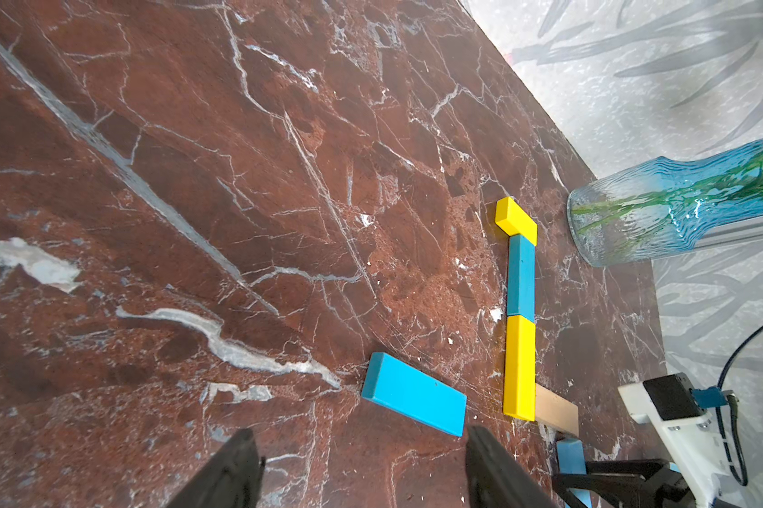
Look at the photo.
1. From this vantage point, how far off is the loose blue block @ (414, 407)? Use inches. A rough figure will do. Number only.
8
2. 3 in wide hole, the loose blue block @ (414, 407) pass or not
Yes
